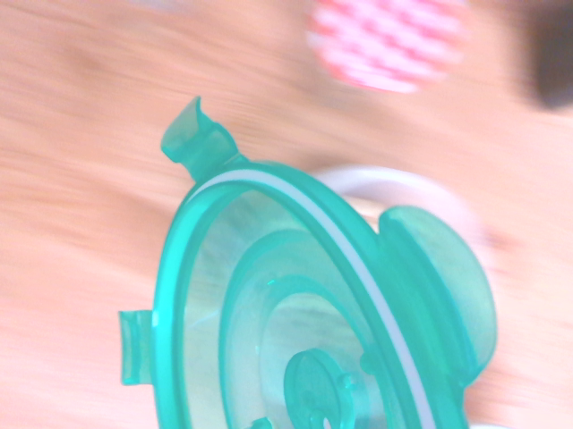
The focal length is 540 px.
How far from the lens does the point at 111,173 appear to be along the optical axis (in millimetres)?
396

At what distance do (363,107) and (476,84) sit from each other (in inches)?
4.07

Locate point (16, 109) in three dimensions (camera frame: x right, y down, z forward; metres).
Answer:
(-0.187, -0.069, 0.379)

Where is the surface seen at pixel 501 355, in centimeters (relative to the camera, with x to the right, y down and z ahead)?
(18.6, 12.7, 47.7)

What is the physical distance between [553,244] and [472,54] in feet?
0.60

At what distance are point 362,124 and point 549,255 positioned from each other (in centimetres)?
21.0

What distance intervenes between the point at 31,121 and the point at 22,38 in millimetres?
57

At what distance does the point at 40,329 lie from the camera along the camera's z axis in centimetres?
38.5

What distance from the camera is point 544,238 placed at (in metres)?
0.48

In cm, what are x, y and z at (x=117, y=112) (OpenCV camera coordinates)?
(-12.3, -7.1, 39.5)

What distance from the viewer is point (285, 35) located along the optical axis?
42.4 cm

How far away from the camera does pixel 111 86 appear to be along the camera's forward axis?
1.294 feet

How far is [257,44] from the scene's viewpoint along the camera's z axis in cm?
41.9

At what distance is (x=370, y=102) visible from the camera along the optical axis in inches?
16.93

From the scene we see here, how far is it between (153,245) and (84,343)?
8.4 cm

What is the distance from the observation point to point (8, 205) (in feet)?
1.25

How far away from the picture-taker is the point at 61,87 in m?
0.39

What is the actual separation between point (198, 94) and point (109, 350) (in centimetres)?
20.0
